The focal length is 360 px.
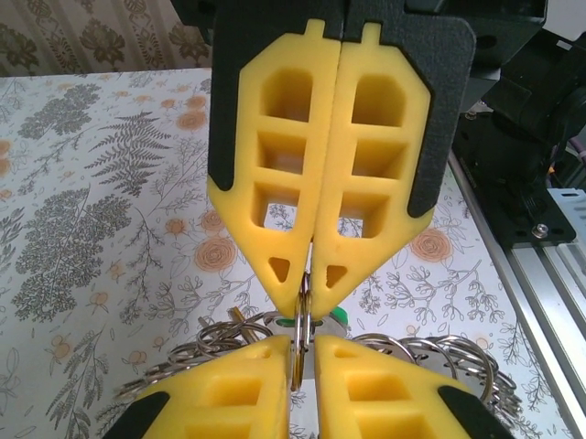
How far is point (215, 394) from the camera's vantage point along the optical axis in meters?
0.073

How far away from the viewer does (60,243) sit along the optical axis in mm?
347

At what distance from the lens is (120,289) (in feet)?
1.031

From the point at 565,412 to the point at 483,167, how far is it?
0.743ft

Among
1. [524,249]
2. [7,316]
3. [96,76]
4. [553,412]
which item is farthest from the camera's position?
[96,76]

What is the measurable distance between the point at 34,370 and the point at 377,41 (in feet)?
1.093

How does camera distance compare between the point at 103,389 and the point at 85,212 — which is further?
the point at 85,212

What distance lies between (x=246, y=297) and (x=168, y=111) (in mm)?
305

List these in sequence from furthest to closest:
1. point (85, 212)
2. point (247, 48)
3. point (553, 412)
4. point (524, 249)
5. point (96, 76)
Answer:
point (96, 76), point (85, 212), point (524, 249), point (553, 412), point (247, 48)

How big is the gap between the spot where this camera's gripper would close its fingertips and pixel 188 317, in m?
0.228

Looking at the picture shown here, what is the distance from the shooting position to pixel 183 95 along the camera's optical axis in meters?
0.505

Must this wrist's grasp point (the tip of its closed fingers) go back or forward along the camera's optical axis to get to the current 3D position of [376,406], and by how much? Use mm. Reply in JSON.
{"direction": "back", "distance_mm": 34}

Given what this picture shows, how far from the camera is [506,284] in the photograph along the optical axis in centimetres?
30.9

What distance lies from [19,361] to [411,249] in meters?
0.340

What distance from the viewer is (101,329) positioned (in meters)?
0.292

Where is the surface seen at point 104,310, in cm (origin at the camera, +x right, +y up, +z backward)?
(-16.3, -7.7, -30.2)

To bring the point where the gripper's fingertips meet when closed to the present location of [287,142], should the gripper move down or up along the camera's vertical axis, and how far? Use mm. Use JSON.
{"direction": "up", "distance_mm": 52}

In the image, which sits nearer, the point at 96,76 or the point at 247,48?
the point at 247,48

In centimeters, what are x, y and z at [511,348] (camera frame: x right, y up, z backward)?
(16.7, -10.0, -27.5)

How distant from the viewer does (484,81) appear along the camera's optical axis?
0.111 meters

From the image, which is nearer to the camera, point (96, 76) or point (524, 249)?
point (524, 249)

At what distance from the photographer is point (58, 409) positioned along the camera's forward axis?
25.5 cm

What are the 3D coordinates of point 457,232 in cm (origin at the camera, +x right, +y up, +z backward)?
(15.7, -1.2, -34.5)

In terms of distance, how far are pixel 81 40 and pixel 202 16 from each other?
1.991 ft

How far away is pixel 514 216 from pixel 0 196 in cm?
54.1

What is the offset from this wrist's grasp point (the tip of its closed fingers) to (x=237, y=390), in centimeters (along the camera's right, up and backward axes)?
(-1.2, 0.3, 2.9)

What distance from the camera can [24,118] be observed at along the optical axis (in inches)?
18.86
